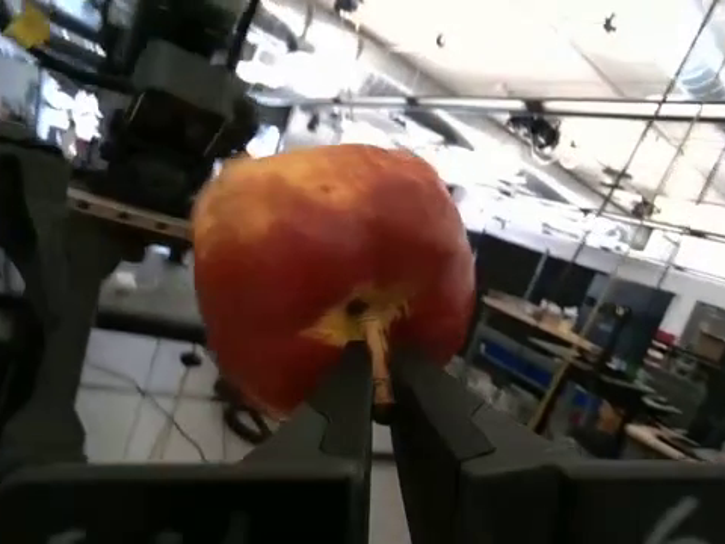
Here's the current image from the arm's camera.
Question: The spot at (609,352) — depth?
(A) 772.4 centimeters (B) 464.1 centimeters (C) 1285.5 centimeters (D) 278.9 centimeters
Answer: D

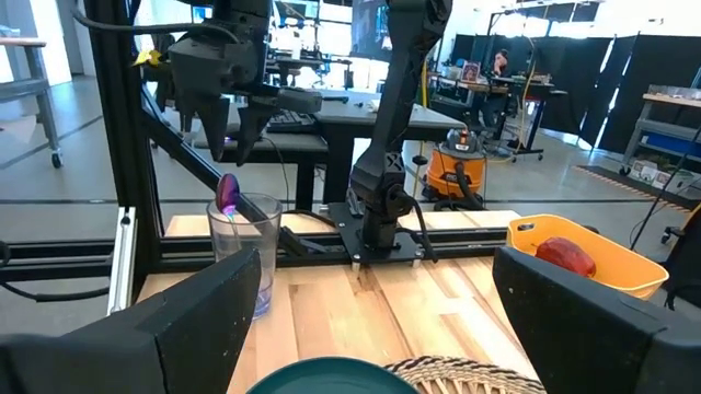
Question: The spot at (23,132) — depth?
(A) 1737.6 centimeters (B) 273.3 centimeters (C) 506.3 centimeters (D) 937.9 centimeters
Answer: B

